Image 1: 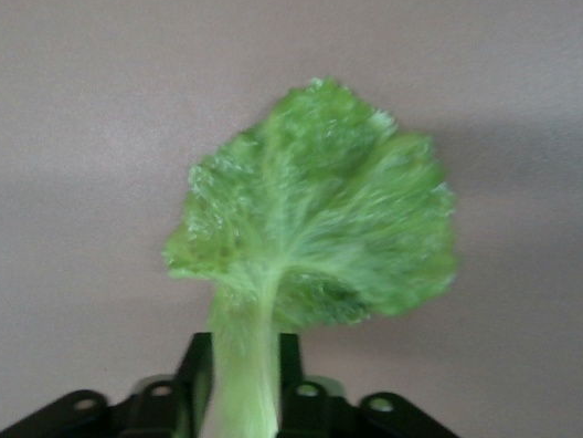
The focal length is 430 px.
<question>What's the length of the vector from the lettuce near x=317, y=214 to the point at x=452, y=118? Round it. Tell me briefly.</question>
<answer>Approximately 8 centimetres.</answer>
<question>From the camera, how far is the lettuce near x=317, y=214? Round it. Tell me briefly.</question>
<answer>Looks like 17 centimetres.</answer>
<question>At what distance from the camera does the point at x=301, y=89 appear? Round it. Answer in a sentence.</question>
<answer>The depth is 19 centimetres.</answer>
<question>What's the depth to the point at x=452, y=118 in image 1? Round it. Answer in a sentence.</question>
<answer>That's 19 centimetres.</answer>
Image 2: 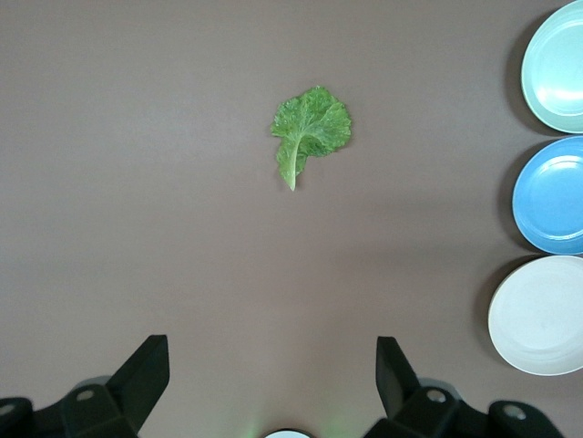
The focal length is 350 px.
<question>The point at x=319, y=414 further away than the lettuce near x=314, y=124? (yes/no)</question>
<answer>Yes</answer>
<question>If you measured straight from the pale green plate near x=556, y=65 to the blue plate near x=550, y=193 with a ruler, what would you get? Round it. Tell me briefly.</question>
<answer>roughly 20 centimetres</answer>
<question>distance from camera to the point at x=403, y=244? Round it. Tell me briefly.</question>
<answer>Roughly 63 centimetres.</answer>
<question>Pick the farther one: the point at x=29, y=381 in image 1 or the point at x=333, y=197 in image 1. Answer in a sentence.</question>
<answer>The point at x=29, y=381 in image 1 is more distant.</answer>
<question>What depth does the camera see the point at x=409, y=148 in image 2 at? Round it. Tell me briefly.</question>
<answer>60 centimetres.</answer>
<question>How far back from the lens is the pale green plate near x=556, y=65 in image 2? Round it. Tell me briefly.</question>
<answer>Maybe 55 centimetres.</answer>
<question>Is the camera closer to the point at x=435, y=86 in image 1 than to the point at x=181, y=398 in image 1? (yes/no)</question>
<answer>No</answer>
